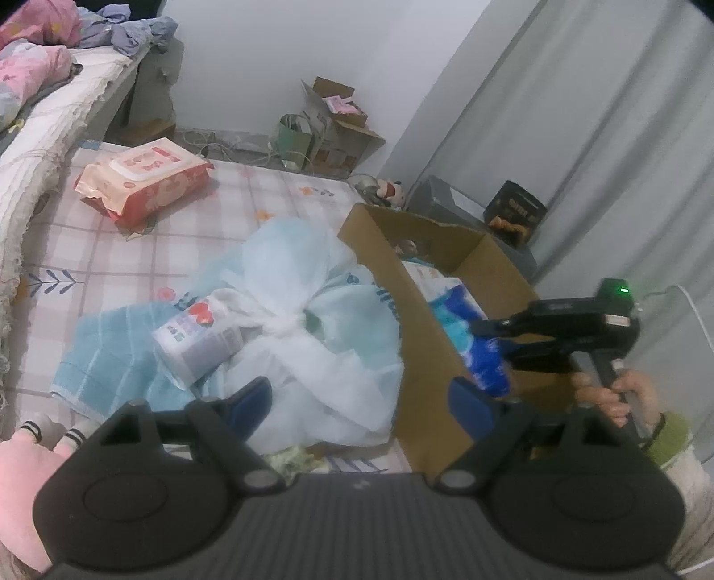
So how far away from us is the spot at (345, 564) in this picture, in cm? Roughly 4 cm from the viewpoint.
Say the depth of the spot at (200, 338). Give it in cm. It's roughly 22 cm from the lens.
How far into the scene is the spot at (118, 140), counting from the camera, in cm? I'd estimate 92 cm.
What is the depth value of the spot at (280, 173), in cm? I'd say 60 cm.
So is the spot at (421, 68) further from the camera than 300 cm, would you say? No.
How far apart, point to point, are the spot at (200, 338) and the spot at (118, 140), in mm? Looks like 1277 mm.
